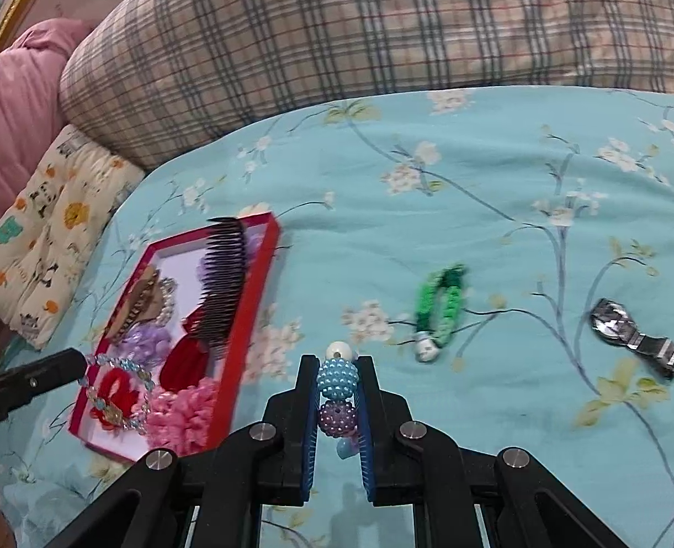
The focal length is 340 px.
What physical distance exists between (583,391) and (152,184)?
689 mm

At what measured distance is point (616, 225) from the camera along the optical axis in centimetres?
22.2

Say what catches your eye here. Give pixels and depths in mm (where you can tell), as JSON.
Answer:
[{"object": "watch", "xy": [635, 331]}, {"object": "green woven band", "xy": [439, 304]}, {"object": "red-rimmed box", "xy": [270, 236], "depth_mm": 366}]

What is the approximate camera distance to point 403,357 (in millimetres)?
254

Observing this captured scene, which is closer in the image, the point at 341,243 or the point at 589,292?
the point at 589,292

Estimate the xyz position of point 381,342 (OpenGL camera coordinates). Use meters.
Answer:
(0.035, -0.055, -0.268)

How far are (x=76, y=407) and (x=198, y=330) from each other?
19.7 cm

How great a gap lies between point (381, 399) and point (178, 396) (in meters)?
0.217

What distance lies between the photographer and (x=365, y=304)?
0.969ft

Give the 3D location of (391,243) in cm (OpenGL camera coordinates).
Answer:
(5.3, 3.0, -33.2)

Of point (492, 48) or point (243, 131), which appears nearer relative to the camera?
point (492, 48)

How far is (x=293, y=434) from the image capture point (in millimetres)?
80

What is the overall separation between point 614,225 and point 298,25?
45.5 centimetres

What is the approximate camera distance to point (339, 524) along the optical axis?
17.2 centimetres

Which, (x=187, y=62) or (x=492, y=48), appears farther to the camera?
(x=187, y=62)

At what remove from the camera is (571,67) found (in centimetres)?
34.2

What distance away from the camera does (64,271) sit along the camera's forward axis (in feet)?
1.631

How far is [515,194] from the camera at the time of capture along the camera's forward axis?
29.6 cm
